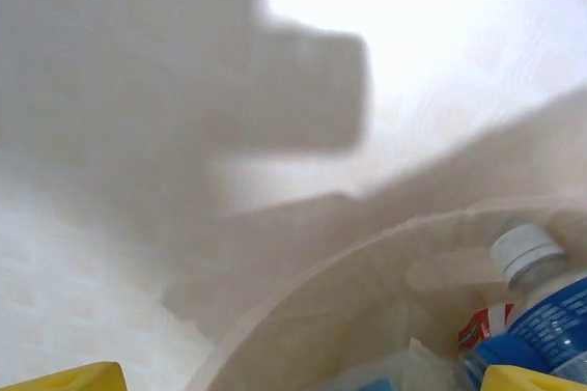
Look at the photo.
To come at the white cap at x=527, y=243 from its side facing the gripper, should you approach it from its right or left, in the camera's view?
left

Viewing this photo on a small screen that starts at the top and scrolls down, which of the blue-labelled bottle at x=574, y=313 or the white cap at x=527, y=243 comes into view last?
the blue-labelled bottle

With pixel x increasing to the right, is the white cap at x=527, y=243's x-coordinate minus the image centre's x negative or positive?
positive

